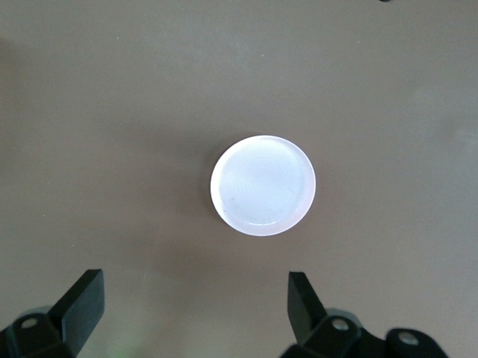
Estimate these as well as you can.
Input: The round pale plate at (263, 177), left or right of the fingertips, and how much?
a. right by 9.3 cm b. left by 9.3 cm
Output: a
